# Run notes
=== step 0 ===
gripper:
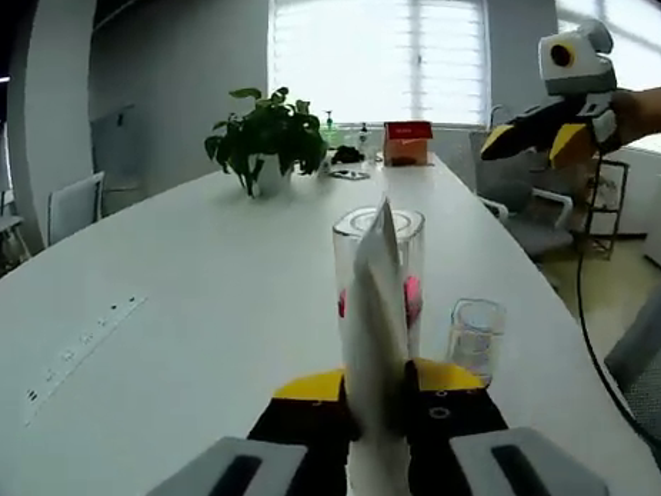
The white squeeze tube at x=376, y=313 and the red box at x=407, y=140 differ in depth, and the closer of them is the white squeeze tube.
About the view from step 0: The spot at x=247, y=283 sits forty-two centimetres from the camera.
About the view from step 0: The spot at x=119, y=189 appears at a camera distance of two hundred eighty centimetres.
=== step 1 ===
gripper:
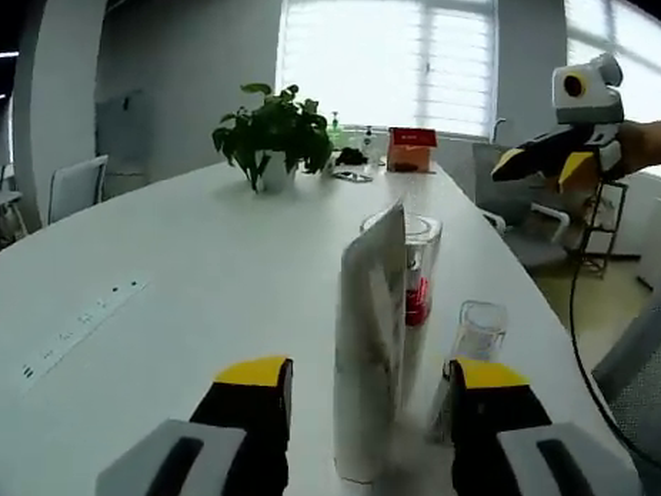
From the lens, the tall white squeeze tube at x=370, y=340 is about nine centimetres away.
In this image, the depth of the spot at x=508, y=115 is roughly one hundred ninety centimetres.
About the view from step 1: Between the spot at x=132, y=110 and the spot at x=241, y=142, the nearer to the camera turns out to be the spot at x=241, y=142.
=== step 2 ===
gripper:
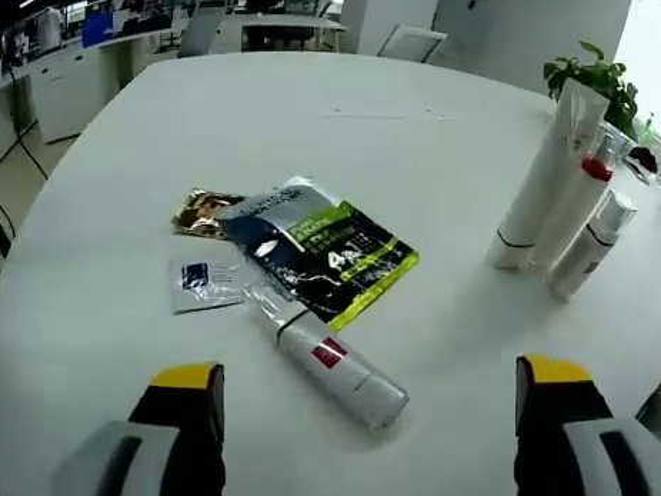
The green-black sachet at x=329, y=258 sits twenty-five centimetres from the camera.
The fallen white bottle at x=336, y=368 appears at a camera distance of sixteen centimetres.
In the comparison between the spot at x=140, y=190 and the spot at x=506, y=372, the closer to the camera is the spot at x=506, y=372.
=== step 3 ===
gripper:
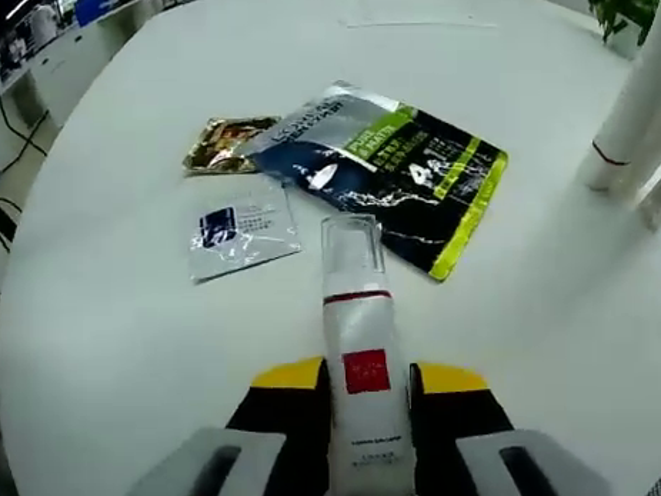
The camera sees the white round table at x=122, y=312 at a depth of fifteen centimetres.
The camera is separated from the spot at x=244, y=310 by fifteen centimetres.
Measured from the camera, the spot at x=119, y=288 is sixteen centimetres away.
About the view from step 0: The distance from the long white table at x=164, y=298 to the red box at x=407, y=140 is one hundred eighteen centimetres.
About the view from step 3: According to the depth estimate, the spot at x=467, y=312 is fourteen centimetres from the camera.
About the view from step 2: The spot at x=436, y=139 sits forty-six centimetres from the camera.
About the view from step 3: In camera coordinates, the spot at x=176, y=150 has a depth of twenty-two centimetres.
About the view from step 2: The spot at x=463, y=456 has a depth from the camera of fifteen centimetres.
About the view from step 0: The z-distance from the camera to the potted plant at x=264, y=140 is seventy-six centimetres.
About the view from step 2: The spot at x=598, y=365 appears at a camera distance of eighteen centimetres.
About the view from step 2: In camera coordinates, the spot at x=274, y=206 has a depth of twenty-nine centimetres.
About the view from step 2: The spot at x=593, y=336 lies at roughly twenty centimetres from the camera.
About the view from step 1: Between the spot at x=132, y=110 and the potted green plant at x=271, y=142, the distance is two hundred eighty-five centimetres.
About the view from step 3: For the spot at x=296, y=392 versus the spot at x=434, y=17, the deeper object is the spot at x=434, y=17.
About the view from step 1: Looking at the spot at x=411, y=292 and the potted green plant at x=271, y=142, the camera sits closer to the spot at x=411, y=292.
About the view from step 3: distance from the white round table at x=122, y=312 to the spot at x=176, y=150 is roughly fourteen centimetres
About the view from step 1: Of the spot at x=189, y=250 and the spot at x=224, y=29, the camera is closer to the spot at x=189, y=250.
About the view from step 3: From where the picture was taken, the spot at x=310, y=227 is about seventeen centimetres away.
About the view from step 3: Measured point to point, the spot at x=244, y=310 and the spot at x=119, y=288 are nine centimetres apart.
